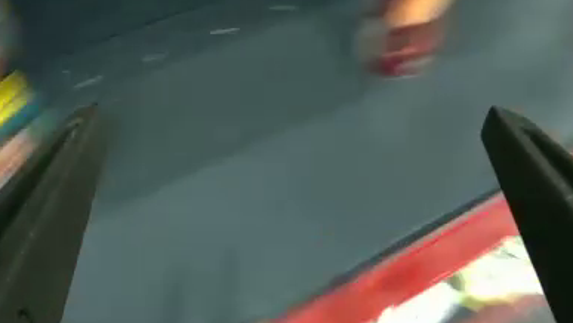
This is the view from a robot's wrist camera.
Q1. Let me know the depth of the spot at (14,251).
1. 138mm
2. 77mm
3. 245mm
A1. 2

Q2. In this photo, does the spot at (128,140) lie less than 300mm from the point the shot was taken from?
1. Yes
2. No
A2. 2

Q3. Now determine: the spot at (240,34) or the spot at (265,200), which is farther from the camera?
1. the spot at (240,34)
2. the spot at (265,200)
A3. 1

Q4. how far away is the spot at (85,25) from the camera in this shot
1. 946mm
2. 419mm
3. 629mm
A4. 2

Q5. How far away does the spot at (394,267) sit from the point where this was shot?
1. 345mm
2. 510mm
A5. 1

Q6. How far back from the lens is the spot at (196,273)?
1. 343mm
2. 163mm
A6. 1

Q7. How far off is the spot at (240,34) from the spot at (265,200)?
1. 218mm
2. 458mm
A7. 1

